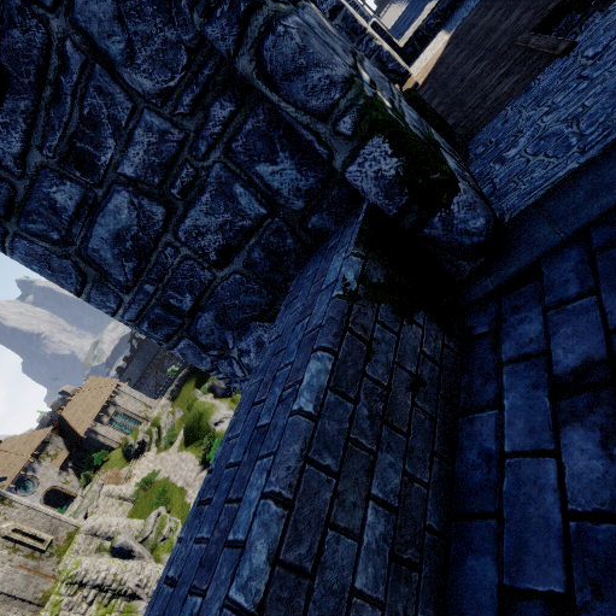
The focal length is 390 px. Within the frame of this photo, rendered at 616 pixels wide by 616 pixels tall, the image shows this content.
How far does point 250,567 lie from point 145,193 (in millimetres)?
2893

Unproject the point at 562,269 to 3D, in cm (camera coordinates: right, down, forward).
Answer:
(155, -24, 239)

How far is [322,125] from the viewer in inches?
101

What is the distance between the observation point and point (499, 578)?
1.71 meters

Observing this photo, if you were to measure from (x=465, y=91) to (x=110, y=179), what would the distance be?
5020 millimetres

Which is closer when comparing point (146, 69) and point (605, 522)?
point (605, 522)

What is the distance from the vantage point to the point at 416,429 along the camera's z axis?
2176mm

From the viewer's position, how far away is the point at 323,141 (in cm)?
261

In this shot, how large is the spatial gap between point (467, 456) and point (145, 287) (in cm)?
324

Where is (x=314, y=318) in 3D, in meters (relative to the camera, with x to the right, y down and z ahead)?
(0.03, 0.07, 2.39)

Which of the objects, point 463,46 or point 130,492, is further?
point 130,492

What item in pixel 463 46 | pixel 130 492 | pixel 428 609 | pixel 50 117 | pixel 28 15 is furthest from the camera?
pixel 130 492

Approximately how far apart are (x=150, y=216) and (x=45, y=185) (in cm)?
94

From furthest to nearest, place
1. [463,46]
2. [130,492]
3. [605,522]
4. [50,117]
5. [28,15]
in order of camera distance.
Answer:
[130,492] → [463,46] → [50,117] → [28,15] → [605,522]

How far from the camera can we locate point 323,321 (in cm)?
224

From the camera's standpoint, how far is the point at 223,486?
6.71ft

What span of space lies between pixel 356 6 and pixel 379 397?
21.3 m

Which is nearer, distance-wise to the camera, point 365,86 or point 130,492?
point 365,86

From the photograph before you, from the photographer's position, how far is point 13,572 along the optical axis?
1864 centimetres

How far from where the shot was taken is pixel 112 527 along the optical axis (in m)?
24.1

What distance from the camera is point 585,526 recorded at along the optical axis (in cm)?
156

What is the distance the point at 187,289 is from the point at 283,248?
114 cm

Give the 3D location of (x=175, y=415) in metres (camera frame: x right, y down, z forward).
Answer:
(-14.20, 11.42, 40.89)
